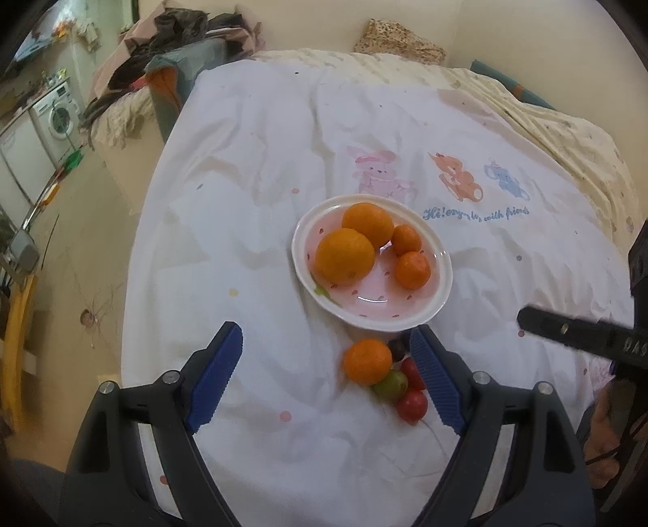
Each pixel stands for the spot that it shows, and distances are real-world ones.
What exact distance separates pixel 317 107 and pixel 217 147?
0.840 ft

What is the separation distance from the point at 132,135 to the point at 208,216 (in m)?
0.563

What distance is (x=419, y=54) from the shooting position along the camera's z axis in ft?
3.744

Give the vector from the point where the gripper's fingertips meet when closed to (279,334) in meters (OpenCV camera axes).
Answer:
(-0.044, 0.036, 0.098)

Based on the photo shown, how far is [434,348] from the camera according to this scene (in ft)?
0.298

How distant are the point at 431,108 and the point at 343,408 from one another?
2.599 ft

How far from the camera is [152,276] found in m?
0.252

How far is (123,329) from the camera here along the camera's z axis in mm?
230

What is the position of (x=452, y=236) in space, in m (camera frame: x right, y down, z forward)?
(0.187, -0.035, 0.332)

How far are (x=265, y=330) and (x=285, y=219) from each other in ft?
0.473

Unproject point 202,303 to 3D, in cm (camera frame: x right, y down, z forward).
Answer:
(-12.1, 4.3, 22.2)

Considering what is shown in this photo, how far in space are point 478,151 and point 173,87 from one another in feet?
2.254

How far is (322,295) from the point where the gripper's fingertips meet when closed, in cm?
12.5

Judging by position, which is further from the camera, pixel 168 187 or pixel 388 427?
pixel 168 187

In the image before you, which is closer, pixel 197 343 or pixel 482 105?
pixel 197 343

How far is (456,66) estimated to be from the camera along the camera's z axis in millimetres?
1193

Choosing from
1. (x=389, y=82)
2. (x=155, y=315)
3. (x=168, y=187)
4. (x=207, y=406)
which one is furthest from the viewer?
(x=389, y=82)

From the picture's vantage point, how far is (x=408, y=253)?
287 mm

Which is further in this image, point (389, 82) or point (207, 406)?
point (389, 82)

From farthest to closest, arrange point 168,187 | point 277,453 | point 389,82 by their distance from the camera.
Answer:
point 389,82
point 168,187
point 277,453

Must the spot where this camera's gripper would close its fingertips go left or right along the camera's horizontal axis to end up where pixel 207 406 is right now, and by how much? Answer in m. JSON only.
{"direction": "left", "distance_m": 0.041}

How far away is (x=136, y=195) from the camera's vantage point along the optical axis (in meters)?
0.705

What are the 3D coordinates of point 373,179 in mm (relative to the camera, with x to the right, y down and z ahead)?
(79, -134, 394)

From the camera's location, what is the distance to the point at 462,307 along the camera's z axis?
0.909 ft

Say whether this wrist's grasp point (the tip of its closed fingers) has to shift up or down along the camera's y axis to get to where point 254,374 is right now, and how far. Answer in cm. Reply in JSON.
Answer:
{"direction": "down", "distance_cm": 6.6}

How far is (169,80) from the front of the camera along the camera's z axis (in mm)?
287

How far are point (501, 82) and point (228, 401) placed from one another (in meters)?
1.660
